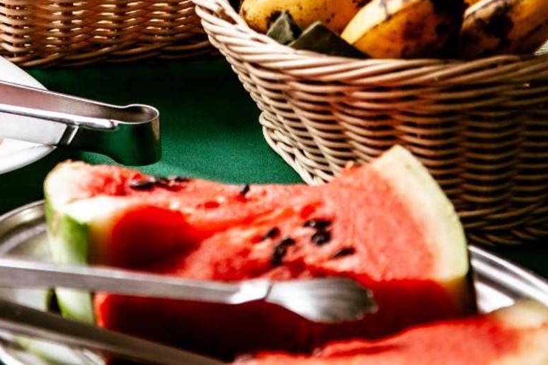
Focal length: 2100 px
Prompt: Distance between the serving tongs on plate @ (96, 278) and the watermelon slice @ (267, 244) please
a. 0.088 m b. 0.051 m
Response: a

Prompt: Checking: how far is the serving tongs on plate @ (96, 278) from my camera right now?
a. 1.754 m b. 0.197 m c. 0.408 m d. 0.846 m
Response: d

